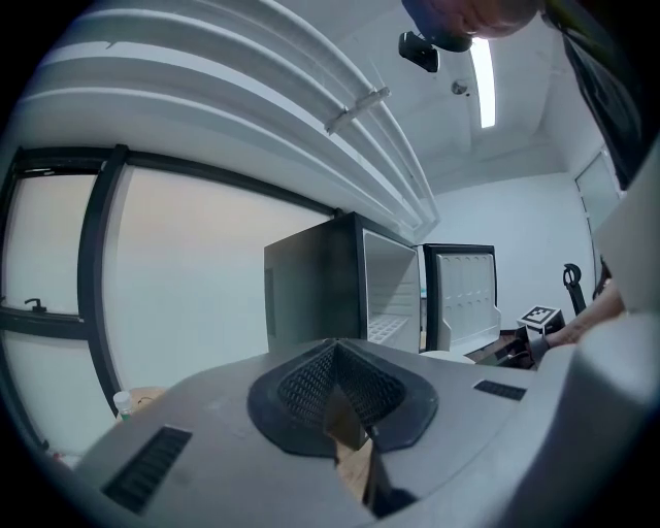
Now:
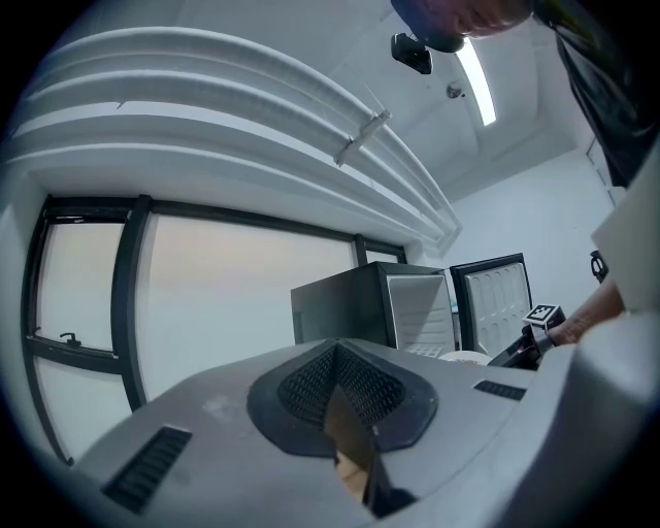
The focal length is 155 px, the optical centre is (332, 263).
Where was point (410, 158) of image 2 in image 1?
[402, 140]
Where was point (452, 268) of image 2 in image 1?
[425, 245]
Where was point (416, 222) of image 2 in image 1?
[397, 206]
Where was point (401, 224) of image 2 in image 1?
[382, 205]
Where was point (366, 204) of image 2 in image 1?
[351, 180]
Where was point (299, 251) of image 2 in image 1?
[277, 217]
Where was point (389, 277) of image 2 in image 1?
[364, 232]
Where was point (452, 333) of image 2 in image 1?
[418, 307]
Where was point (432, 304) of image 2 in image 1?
[402, 277]
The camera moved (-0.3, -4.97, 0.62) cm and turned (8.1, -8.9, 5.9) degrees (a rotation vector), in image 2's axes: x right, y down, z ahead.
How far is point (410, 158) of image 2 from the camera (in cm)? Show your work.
Match in image 1: (402, 140)
Lens distortion: too large to triangulate
Depth: about 87.6 cm
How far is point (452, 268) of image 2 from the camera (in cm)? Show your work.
Match in image 1: (425, 245)
Lens distortion: too large to triangulate
Depth: about 45.0 cm
